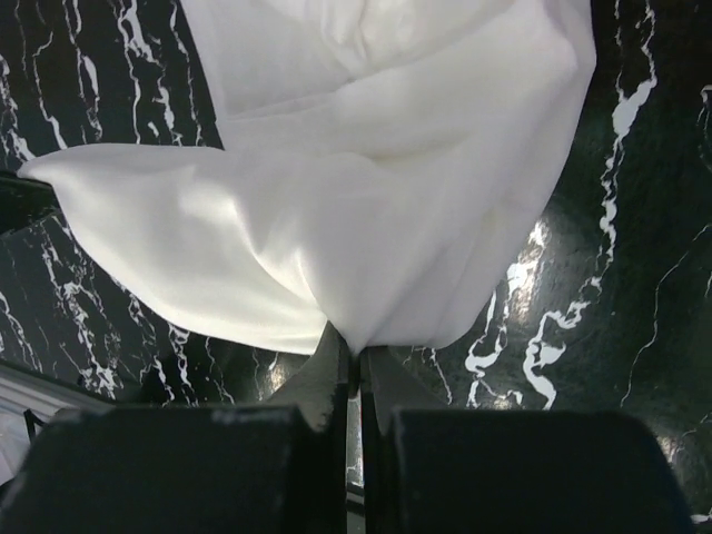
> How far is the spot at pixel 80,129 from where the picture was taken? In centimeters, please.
36.2 cm
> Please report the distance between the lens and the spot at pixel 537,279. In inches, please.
10.8 in
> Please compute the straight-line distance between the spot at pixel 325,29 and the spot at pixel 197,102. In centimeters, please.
11.7 cm
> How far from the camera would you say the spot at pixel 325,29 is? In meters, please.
0.247 m
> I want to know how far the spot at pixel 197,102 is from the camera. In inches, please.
12.2 in
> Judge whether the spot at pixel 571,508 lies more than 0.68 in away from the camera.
yes
